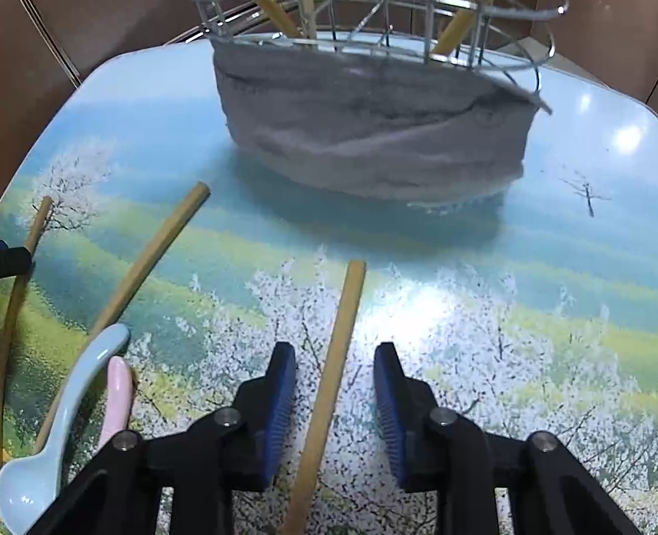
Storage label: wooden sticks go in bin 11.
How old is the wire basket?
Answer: Can't tell from the photo.
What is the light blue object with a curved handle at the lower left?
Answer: It is a spoon.
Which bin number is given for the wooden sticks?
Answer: Bin 11.
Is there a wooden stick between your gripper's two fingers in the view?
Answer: Yes, there is.
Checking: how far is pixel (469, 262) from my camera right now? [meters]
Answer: 0.14 meters
